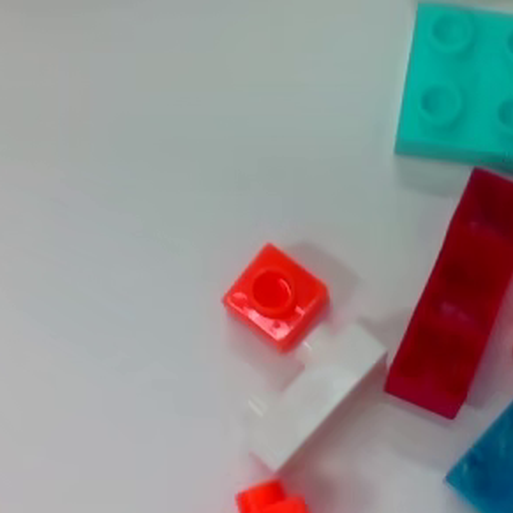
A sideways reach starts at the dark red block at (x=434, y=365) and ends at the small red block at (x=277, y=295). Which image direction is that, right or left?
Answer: left
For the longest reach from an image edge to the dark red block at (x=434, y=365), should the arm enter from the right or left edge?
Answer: left
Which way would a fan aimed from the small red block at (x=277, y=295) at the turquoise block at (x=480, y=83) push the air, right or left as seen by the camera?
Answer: right
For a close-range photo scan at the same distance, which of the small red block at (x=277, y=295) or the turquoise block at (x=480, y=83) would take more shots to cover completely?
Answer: the turquoise block
